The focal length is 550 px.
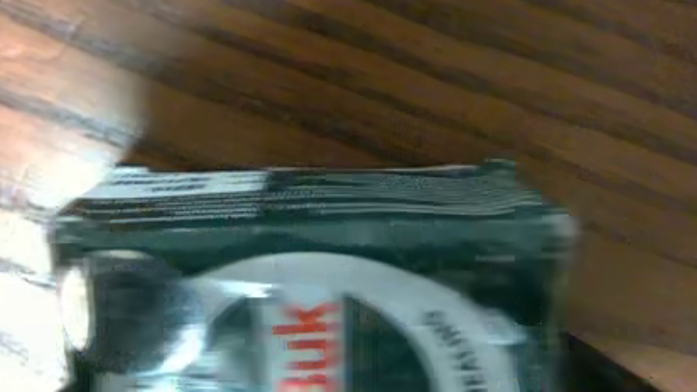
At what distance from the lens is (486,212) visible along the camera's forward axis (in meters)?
0.071

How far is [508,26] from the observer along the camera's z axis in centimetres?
8.0

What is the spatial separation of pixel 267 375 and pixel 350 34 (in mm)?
48

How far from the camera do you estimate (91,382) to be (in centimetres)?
6.8

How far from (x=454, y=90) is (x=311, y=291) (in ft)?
0.124

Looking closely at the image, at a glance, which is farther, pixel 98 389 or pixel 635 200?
pixel 635 200

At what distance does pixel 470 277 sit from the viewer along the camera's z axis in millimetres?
68

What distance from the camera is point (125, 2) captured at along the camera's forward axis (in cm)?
7.6

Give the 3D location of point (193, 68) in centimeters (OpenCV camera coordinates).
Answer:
(-2.3, -1.9, 8.0)

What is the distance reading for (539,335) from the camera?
2.80 inches

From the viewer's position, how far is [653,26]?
81 mm

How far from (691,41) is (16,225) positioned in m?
0.108

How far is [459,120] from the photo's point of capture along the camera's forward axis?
0.276 feet

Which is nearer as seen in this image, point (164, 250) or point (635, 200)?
point (164, 250)

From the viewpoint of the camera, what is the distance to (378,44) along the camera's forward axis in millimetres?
80

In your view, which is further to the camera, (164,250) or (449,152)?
(449,152)

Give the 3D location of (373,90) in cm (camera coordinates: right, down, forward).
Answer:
(0.4, -1.6, 8.2)

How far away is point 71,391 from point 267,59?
0.172ft

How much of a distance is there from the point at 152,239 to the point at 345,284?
24mm

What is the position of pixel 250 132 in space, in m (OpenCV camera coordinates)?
(-0.015, -0.010, 0.083)
